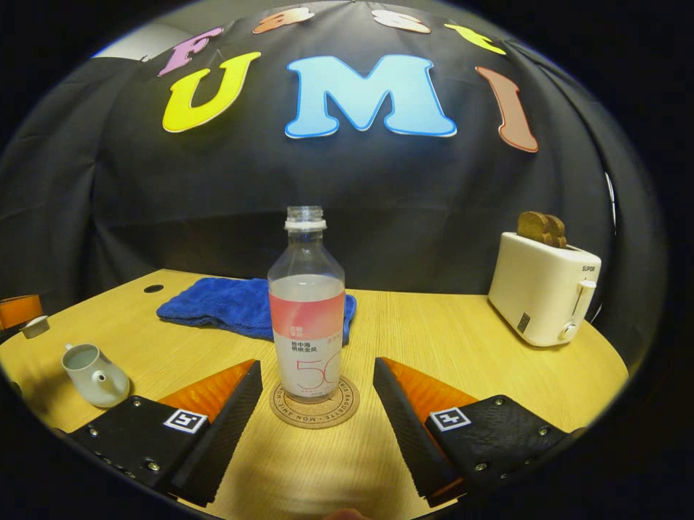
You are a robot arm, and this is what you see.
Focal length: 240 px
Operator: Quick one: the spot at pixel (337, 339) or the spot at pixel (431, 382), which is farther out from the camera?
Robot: It's the spot at pixel (337, 339).
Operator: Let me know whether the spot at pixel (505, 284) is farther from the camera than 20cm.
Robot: yes
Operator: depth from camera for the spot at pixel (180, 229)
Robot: Somewhere near 52cm.
